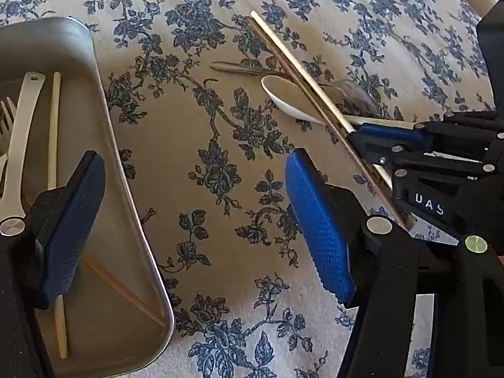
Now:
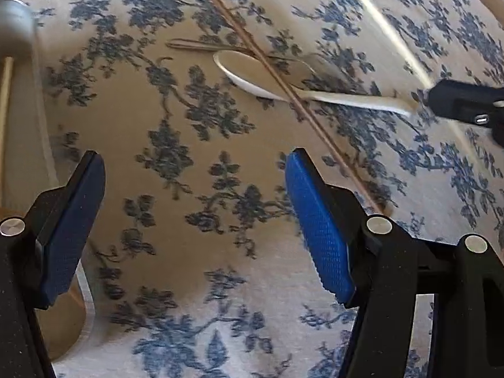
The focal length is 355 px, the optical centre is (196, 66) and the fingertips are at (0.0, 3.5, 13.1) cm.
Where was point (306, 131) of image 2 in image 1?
[339, 152]
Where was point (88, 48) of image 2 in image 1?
[135, 66]
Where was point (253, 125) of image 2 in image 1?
[293, 146]
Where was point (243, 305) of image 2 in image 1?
[287, 309]
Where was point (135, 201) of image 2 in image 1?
[189, 215]
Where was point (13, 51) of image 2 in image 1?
[63, 67]
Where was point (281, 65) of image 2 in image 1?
[316, 89]
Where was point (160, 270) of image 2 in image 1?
[213, 279]
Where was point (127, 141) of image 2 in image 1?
[179, 159]
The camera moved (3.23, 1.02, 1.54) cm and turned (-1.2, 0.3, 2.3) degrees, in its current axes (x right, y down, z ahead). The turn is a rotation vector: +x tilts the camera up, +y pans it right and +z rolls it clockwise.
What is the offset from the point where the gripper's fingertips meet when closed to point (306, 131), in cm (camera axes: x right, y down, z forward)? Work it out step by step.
Same point in image 1: (339, 152)
Lens distortion: too large to triangulate
Depth ≈ 22.5 cm
Right of the camera ≈ 7.3 cm
Down from the camera ≈ 4.3 cm
Offset = (right, down, depth) − fingertips = (7.3, 4.3, 22.5) − (0.0, 3.5, 13.1) = (7.3, 0.8, 9.4) cm
Between the fingers? no
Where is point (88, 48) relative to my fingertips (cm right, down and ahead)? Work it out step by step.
Same point in image 1: (135, 66)
Lens distortion: too large to triangulate
Depth ≈ 25.7 cm
Right of the camera ≈ -8.1 cm
Down from the camera ≈ -1.4 cm
Offset = (right, down, depth) − fingertips = (-8.1, -1.4, 25.7) − (0.0, 3.5, 13.1) = (-8.1, -4.9, 12.6) cm
Between the fingers? no
